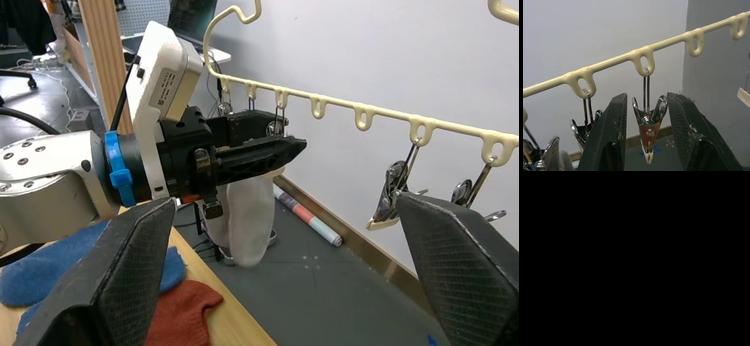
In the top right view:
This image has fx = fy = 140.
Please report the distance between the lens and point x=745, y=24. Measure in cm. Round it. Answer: 13 centimeters
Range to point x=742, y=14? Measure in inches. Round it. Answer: 5 inches
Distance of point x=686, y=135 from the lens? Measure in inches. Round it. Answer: 3 inches
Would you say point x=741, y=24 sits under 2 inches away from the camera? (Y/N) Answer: N
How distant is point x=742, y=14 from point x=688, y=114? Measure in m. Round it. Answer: 0.12 meters
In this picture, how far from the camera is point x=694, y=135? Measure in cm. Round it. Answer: 6 centimeters
